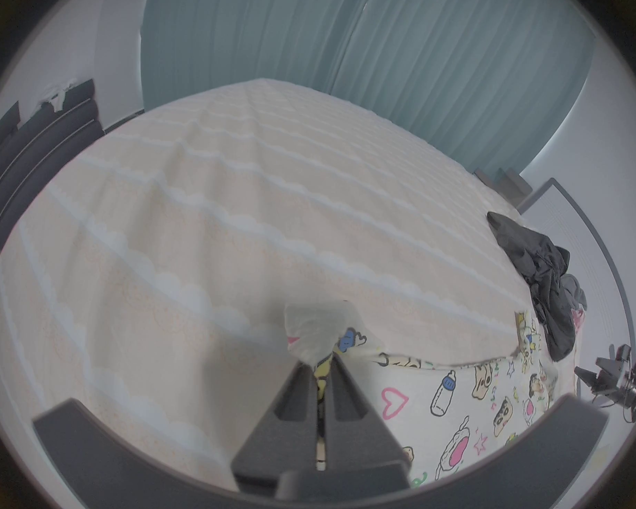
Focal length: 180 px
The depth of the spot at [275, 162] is 21.7 cm.
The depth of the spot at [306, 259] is 14.8 cm.
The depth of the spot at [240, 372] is 8.8 cm.
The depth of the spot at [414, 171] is 38.2 cm.
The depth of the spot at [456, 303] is 17.5 cm.
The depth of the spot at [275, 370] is 9.3 cm.
